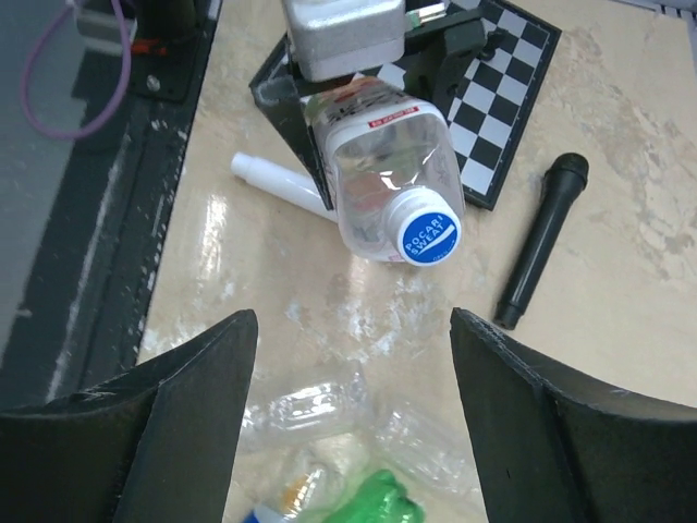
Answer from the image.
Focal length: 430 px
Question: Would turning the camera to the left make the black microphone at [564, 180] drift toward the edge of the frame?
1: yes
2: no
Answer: 1: yes

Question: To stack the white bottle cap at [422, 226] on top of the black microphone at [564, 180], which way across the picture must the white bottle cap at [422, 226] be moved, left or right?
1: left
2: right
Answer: 2: right

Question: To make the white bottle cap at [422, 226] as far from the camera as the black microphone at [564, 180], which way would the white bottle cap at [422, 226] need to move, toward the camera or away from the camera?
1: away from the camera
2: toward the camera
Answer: 1: away from the camera

